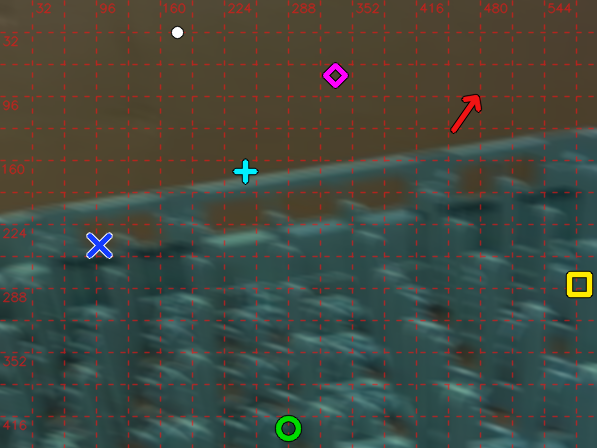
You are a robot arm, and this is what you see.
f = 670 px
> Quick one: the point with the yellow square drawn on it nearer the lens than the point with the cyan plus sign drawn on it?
yep
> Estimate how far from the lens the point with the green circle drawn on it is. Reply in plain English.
The point with the green circle drawn on it sits about 36.7 cm away.
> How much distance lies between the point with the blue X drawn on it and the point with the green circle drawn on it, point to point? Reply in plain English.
I get 22.5 cm.
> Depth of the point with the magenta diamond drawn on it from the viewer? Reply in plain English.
About 58.2 cm from the camera.
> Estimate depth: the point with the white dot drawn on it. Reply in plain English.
Close to 56.8 cm.
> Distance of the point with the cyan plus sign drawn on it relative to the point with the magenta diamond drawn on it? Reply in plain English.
~11.4 cm
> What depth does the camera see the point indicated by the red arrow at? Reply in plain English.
Maybe 59.0 cm.
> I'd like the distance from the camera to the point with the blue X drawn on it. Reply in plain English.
I'd say 50.4 cm.
